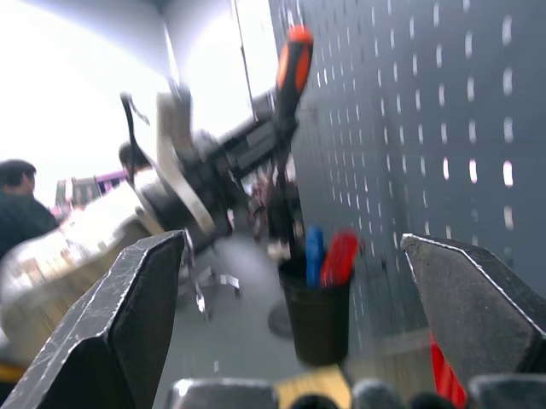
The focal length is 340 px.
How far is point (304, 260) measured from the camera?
0.351m

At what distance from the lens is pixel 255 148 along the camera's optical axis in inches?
9.73

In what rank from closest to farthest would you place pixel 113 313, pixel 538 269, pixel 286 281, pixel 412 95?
pixel 113 313 → pixel 538 269 → pixel 412 95 → pixel 286 281

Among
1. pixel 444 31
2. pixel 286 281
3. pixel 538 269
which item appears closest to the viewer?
pixel 538 269

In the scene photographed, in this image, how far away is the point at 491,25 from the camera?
0.171m

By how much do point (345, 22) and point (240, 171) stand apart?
0.633 feet

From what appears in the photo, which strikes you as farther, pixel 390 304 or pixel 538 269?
pixel 390 304

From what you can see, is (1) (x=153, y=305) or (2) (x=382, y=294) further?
(2) (x=382, y=294)

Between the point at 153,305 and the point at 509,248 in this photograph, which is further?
the point at 509,248

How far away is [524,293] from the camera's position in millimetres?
66

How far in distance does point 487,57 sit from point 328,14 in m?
0.215

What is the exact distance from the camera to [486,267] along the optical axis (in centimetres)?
7.3

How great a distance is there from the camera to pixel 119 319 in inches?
2.41

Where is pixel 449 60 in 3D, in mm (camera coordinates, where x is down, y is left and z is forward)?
(-87, -111, 203)

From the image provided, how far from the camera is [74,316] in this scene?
0.063 metres

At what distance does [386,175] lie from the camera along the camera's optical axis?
301 millimetres

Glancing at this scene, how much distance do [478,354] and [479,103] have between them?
163 millimetres

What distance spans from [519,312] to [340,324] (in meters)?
0.293

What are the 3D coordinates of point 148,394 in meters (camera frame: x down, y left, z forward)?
(0.040, 0.025, 0.070)

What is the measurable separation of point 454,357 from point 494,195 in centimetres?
14.3

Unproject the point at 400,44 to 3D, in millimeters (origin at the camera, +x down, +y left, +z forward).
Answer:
(-117, -98, 245)

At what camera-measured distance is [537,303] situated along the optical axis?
0.063m
